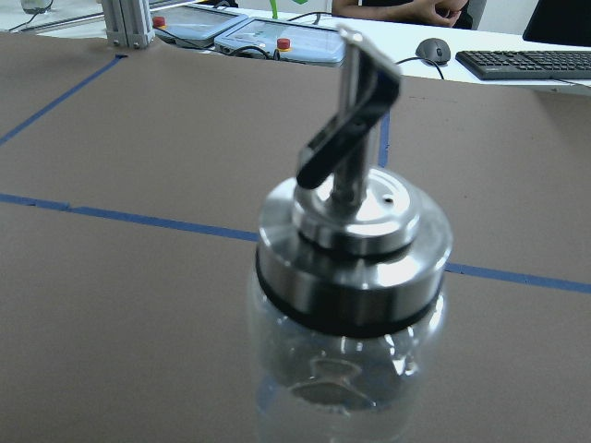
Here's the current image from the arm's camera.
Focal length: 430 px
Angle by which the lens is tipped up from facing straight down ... 50 degrees
